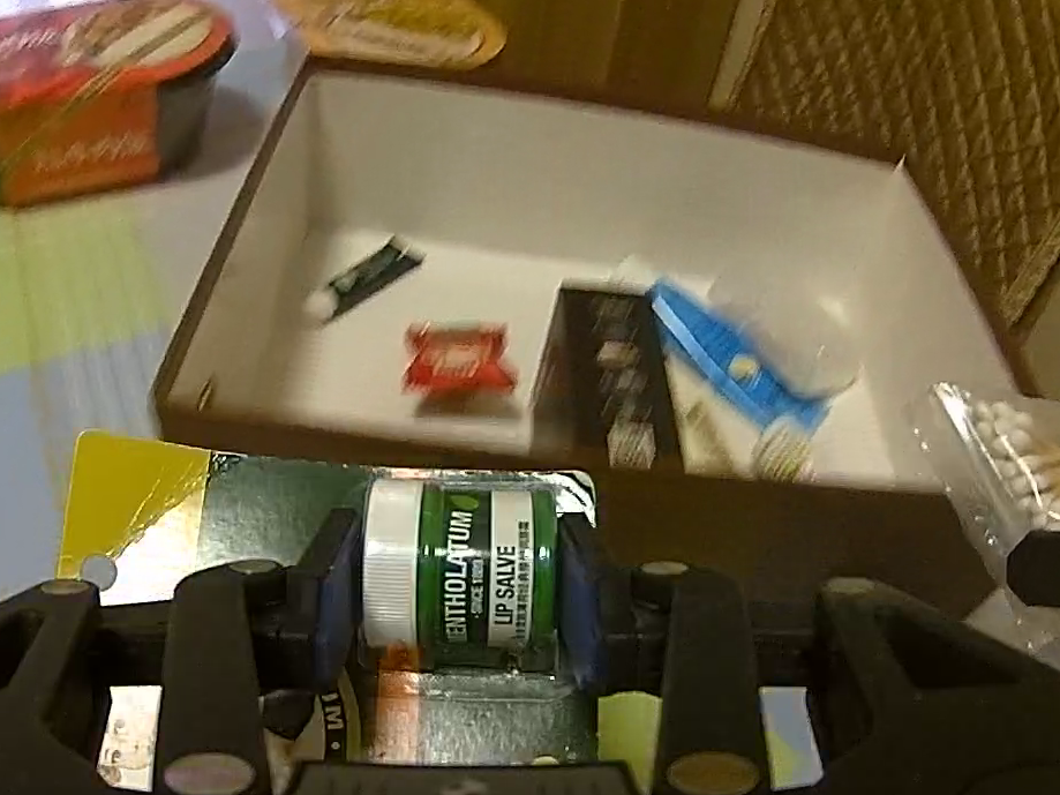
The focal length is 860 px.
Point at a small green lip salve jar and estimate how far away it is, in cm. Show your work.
Position in the image: (456, 563)
Opposite edges: (458, 664), (463, 483)
Size in the image = sqrt((463 - 458)^2 + (664 - 483)^2) = 181 px
Actual size: about 3.0 cm
Distance from the camera = focal length * actual size / size in the image = 860 * 3.0 / 181 = 14.3 cm
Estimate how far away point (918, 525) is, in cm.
27.1
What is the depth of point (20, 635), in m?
0.083
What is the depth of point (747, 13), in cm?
96.1
